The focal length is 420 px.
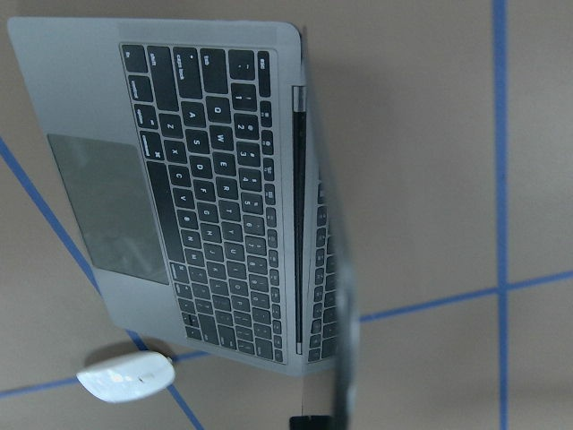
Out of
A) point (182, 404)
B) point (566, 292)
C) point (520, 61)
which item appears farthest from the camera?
point (182, 404)

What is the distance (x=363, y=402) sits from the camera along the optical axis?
0.533 m

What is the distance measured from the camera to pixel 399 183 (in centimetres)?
36.3

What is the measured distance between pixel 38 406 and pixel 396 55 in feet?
1.962

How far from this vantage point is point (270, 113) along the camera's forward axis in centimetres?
28.6

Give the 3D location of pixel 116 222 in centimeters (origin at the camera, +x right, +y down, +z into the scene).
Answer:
(-15.1, 0.5, 37.0)

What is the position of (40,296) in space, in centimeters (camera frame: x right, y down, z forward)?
(-26.1, 8.4, 44.0)

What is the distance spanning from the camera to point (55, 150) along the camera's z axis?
339 mm

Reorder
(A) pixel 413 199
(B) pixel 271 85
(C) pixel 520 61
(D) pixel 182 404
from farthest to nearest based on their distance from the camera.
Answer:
(D) pixel 182 404 → (A) pixel 413 199 → (C) pixel 520 61 → (B) pixel 271 85

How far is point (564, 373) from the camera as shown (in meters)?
0.496

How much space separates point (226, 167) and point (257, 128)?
0.120ft

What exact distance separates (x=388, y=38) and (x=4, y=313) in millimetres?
476

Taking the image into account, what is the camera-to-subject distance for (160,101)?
0.288m

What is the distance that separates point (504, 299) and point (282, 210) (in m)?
0.272

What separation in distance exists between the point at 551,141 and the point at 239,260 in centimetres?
27.7

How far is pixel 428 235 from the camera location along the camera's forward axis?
39.2cm

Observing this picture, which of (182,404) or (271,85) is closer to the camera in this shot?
(271,85)

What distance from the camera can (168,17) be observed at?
27.9cm

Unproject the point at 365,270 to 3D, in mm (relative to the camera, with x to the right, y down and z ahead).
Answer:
(79, 53, 413)

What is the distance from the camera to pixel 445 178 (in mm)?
360

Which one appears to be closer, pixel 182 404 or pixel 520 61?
pixel 520 61

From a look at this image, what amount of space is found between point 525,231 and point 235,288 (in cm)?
27.6

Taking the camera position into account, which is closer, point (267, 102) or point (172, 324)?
point (267, 102)
